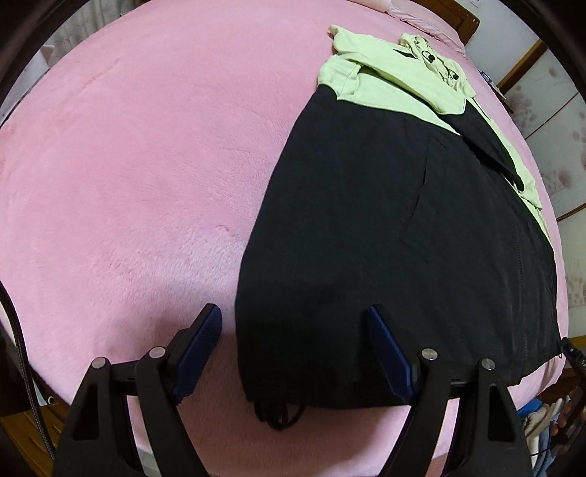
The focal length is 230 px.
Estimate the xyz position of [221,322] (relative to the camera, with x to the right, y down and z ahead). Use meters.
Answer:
(-0.033, 0.035, 0.099)

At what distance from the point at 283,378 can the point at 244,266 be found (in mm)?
58

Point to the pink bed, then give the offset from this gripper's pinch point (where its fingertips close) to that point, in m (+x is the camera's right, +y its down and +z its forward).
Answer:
[128, 184], offset (-0.098, -0.073, -0.024)

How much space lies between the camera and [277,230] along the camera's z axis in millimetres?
113

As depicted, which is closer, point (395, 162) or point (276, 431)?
point (276, 431)

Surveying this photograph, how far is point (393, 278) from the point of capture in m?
0.12

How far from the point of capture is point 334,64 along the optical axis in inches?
6.66

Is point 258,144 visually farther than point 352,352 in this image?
Yes

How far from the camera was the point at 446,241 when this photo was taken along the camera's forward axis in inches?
5.04

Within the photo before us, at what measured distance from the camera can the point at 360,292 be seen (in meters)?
0.11

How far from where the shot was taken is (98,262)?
0.09 meters

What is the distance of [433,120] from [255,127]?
0.20 meters

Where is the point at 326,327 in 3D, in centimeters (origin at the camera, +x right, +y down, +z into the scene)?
(1.7, 3.8, 10.3)

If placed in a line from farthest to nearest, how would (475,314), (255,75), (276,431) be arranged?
(255,75)
(475,314)
(276,431)

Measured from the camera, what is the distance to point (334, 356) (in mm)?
99

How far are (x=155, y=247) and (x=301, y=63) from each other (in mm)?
220

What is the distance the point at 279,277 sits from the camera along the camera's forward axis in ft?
0.35

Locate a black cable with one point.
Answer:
[18, 349]

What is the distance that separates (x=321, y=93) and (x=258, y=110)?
55 millimetres
